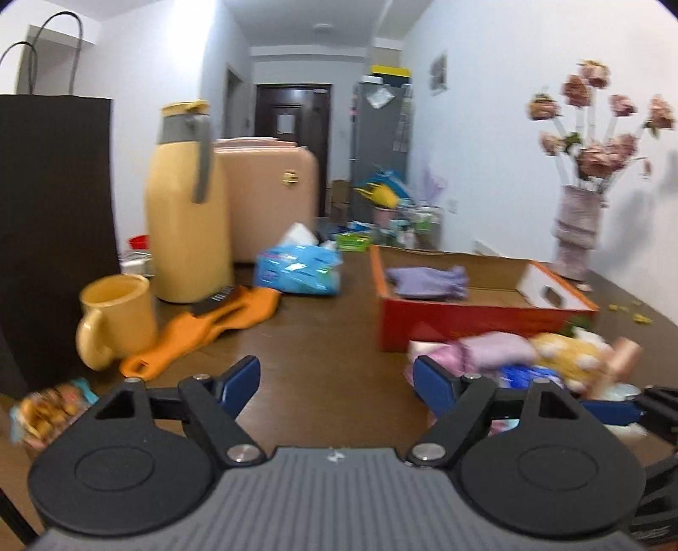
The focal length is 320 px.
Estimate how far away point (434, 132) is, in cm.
225.0
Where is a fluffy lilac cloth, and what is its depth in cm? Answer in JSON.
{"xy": [424, 284], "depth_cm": 51.0}
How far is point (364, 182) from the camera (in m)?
3.090
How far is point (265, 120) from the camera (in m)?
4.334
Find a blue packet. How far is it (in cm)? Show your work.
Pixel: (288, 268)
Edge pixels: (256, 267), (338, 271)
Size in pixels = √((338 - 256)² + (271 - 267)²) = 82 px
Actual size ≈ 13.4 cm
Distance = focal length · actual size / size in pixels = 320 · 13.4 / 82 = 52.3 cm
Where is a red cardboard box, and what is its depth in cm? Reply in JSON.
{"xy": [514, 295], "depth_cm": 55.7}
